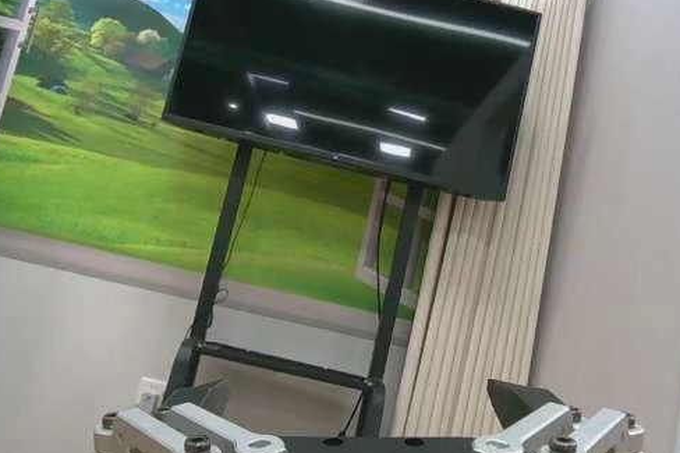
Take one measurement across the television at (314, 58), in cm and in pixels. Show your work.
Real size ≈ 93.9 cm
Edge pixels: (187, 27), (521, 110)
Apparent size = √((521 - 187)² + (110 - 27)²) = 344 px
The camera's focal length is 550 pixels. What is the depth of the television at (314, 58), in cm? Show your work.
Depth = focal length × real size / apparent size = 550 × 93.9 / 344 = 150.1 cm
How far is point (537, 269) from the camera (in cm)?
160.7
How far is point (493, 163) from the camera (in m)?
1.49
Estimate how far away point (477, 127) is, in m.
1.50
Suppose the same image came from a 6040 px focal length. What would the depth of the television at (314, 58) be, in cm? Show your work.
Depth = focal length × real size / apparent size = 6040 × 93.9 / 344 = 1648.7 cm
